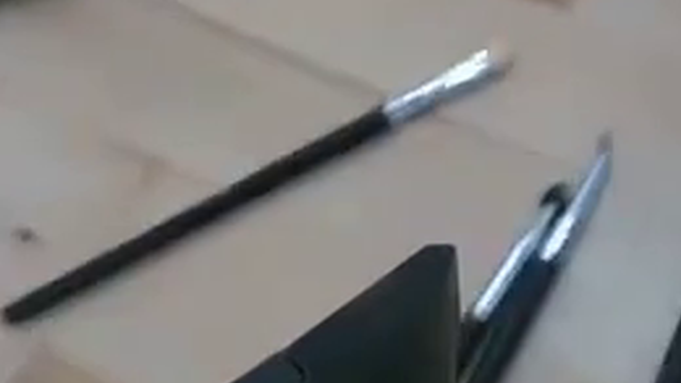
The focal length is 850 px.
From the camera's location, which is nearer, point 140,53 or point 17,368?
point 17,368

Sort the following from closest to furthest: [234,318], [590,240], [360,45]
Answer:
1. [590,240]
2. [234,318]
3. [360,45]

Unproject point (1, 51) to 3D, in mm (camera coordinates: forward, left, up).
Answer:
(283, 100, 43)

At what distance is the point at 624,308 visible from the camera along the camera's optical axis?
18.5 cm

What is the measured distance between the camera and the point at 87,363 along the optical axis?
8.82 inches

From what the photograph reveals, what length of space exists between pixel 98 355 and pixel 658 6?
16.7 cm

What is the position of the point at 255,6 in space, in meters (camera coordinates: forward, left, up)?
(0.260, 0.024, 0.055)

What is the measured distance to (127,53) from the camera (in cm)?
26.7

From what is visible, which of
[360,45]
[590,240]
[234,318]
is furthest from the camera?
[360,45]

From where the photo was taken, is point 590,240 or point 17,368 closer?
point 590,240

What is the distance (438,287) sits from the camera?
0.092 m

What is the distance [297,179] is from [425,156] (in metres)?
0.034

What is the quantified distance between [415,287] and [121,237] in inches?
6.24

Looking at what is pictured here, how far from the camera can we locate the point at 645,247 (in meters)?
0.189

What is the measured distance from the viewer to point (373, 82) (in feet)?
0.769

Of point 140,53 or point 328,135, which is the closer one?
point 328,135

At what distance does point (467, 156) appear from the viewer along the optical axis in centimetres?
21.5

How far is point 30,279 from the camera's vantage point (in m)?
0.241

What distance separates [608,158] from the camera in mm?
202

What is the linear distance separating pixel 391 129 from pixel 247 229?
0.044 meters

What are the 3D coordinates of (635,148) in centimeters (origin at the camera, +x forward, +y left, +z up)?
(20.1, -7.3, 1.0)

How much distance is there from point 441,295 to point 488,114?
0.133 metres

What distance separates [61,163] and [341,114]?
0.079 m
